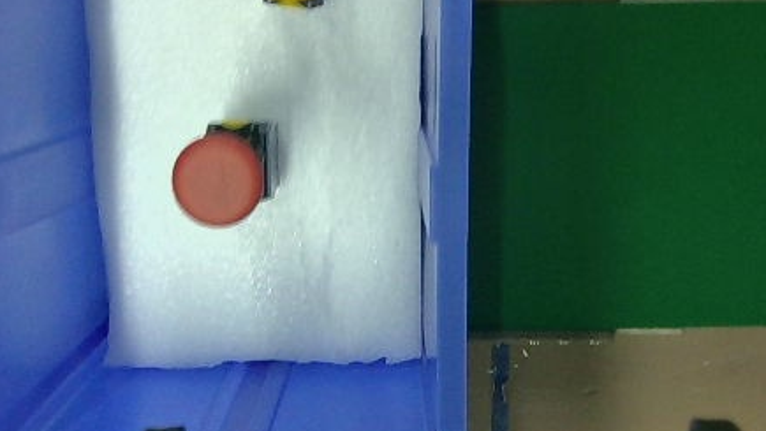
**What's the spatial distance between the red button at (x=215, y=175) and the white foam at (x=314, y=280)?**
11cm

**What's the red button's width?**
4cm

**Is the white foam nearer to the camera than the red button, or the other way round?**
the red button

